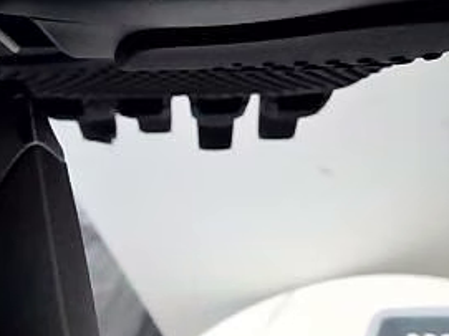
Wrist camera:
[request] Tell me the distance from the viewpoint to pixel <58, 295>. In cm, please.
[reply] 6.9 cm
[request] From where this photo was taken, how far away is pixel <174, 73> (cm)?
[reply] 7.6 cm
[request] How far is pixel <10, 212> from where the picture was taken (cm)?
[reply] 6.2 cm
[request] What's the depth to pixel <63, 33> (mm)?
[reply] 60 mm
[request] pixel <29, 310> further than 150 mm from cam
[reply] no
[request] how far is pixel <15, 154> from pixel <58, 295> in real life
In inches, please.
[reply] 0.8 in
